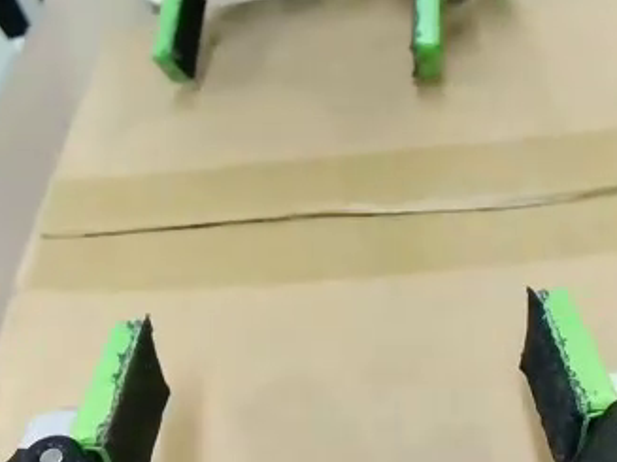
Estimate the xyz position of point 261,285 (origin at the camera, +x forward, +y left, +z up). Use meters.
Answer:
(0.200, 0.014, -0.016)

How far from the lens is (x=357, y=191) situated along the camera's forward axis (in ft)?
0.699

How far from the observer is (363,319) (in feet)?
0.611

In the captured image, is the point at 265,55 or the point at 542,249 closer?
the point at 542,249

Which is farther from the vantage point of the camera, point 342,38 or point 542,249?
point 342,38

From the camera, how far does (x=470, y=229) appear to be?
0.196 metres

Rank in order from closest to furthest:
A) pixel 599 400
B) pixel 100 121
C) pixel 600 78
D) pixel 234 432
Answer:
pixel 599 400, pixel 234 432, pixel 600 78, pixel 100 121

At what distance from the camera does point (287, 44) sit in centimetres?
26.5

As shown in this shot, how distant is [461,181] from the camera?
208mm

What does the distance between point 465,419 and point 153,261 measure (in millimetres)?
108

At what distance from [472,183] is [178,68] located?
113 mm

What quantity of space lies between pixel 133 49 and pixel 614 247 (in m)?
0.210

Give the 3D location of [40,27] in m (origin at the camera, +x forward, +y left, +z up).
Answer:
(0.514, 0.219, 0.162)

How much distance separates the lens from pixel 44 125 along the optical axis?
43.6 centimetres

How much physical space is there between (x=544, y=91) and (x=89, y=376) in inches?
6.82

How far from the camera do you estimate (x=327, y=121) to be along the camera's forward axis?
0.234 m

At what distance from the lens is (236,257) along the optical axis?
209mm

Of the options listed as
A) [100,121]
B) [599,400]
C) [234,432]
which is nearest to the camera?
[599,400]

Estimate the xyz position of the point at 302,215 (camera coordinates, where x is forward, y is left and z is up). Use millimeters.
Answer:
(212, 2, 5)

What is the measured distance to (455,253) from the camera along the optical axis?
0.192 m

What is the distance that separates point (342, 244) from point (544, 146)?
0.072 metres

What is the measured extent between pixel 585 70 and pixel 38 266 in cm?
20.1

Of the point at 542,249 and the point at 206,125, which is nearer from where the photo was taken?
the point at 542,249
